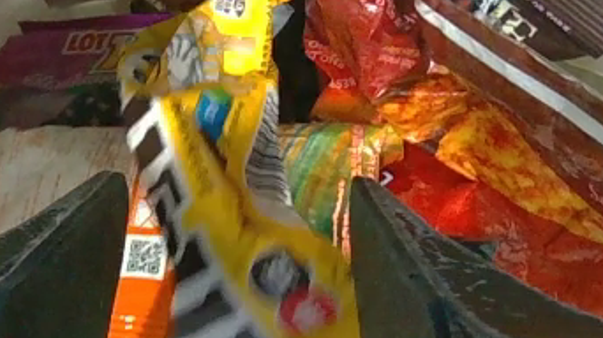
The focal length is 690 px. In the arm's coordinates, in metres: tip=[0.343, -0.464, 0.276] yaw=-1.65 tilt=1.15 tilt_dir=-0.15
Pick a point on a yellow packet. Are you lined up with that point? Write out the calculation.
Yellow packet: pixel (263, 331)
Spot straight below the gripper: (267, 198)
Error right in the picture ≈ -0.001 m
Error up in the picture ≈ -0.028 m
Picture right, in the arm's axes = (cos(yaw), sin(yaw)) = (cos(-1.65), sin(-1.65)) = (-0.079, -0.997)
Picture up, in the arm's axes = (-sin(yaw), cos(yaw)) = (0.997, -0.079)
Move = error right × picture right + error up × picture up = -0.001 × (-0.079, -0.997) + (-0.028) × (0.997, -0.079) = (-0.028, 0.003) m
Target = tip + move = (0.343, -0.464) + (-0.028, 0.003) = (0.315, -0.461) m
Length of the move = √((-0.028)² + 0.003²) = 0.028 m
Lined up (within 0.02 m)? 0.028 ≥ 0.02, so no
